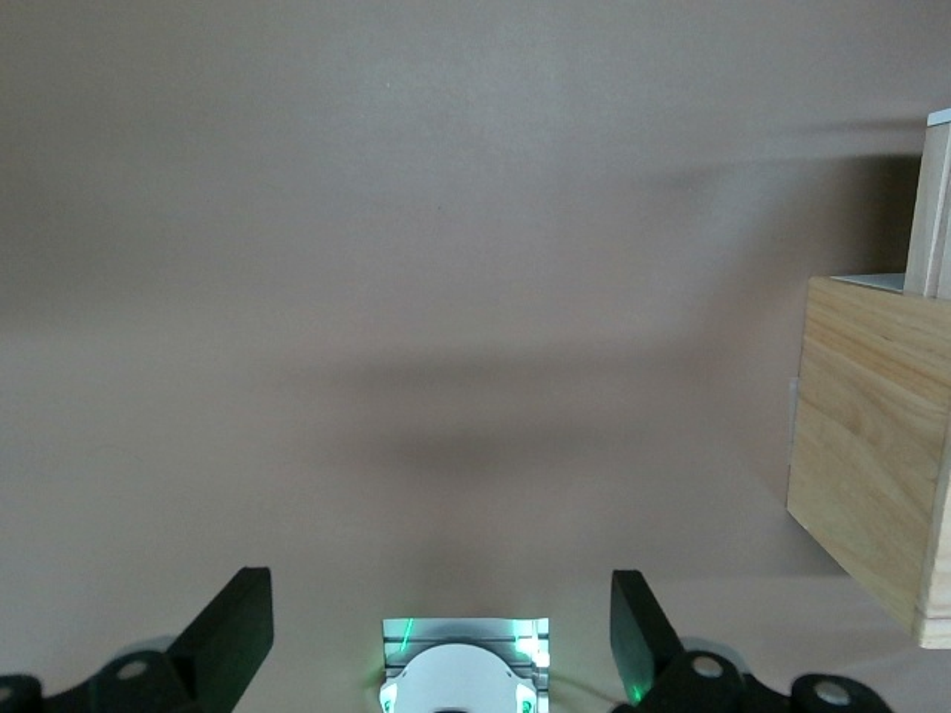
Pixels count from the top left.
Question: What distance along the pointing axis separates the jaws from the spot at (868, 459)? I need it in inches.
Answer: Approx. 10.7 inches.

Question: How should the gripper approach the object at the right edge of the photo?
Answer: It should approach slowly and avoid striking the object's corners or edges.

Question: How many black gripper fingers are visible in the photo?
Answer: Two black gripper fingers are visible.

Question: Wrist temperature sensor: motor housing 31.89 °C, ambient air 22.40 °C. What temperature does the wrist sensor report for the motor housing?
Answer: 31.89 °C

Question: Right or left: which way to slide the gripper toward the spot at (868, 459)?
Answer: Right.

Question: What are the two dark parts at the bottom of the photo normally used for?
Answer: They are gripper fingers, which are normally used for grasping and holding objects.

